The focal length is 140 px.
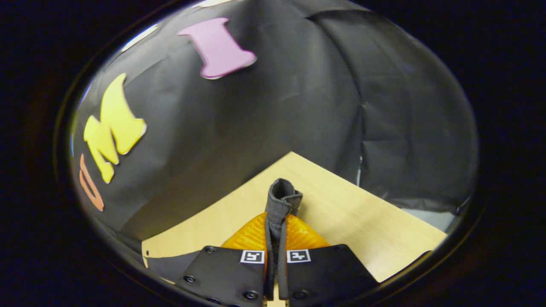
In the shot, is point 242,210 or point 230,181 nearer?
point 242,210

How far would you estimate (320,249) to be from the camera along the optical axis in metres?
0.063

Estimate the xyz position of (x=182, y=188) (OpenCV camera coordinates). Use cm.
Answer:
(-29.6, 11.8, 36.2)

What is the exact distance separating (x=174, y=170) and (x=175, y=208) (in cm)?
18.8

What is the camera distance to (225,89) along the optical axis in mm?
305

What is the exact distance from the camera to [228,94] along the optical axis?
1.042ft

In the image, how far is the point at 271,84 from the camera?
361 millimetres

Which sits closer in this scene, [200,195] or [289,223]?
[289,223]

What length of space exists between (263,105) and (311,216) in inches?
14.10

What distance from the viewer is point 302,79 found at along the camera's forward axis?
0.385 meters

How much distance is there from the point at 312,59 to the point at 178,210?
78.6 centimetres

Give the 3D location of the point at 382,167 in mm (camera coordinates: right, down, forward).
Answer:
(628, 70, 603)

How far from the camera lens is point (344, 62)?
0.372m

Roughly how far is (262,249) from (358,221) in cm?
20.6

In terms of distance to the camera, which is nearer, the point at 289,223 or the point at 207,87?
the point at 289,223

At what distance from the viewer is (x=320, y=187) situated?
0.307m

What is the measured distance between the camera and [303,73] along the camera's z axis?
372 millimetres

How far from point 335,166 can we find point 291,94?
387 millimetres

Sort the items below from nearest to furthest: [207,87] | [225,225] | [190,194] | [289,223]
1. [289,223]
2. [207,87]
3. [225,225]
4. [190,194]

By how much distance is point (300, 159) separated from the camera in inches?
17.73

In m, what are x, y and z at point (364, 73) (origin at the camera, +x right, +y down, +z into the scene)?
(0.360, -0.373, 0.354)

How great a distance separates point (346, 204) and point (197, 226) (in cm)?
46.2

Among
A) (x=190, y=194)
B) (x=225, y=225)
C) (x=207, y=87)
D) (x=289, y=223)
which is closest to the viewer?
(x=289, y=223)
